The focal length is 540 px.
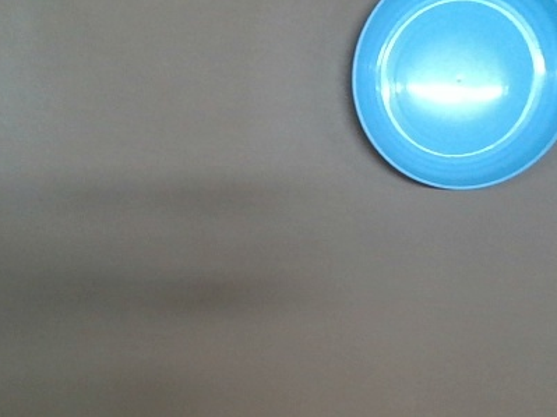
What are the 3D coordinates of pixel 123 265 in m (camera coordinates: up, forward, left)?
(-0.058, 0.541, 0.153)

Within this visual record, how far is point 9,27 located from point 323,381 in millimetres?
453

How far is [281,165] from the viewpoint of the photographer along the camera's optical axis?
1.696ft

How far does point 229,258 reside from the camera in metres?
0.532

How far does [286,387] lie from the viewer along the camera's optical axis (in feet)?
1.784

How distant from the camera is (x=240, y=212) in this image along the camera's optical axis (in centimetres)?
52.6

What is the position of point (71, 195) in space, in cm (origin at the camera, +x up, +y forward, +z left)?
(1.1, 53.6, 20.0)

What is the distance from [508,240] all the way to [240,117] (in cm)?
28.1

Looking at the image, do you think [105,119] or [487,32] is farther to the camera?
[105,119]

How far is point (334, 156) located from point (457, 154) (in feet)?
0.372

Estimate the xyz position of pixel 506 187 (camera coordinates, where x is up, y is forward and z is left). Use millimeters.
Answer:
(20, 502, -215)

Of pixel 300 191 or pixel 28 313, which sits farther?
pixel 28 313

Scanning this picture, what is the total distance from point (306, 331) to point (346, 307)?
4.7 centimetres

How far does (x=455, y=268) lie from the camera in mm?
515

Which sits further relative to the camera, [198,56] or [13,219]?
[13,219]

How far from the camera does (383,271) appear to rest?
52.1 cm

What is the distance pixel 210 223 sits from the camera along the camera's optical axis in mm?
529

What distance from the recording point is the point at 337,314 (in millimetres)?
530

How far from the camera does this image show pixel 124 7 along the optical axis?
51.0 cm

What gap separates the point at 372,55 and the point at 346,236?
16.7cm

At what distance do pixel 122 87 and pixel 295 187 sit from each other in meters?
0.187
